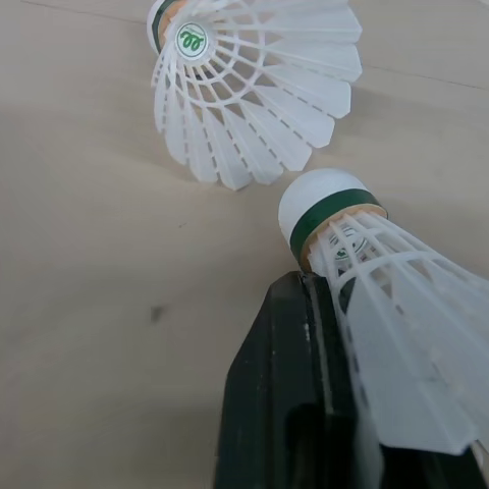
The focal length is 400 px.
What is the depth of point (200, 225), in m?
0.10
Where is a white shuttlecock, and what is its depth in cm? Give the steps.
Position in the image: (253, 76)
Endpoints: (155, 94), (350, 94)
Span in pixels = 350 - 155 = 195 px
True span ≈ 6.1 cm
Distance = focal length * true span / span in pixels = 400 * 6.1 / 195 = 12.5 cm
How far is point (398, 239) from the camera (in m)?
0.09
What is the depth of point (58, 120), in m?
0.11
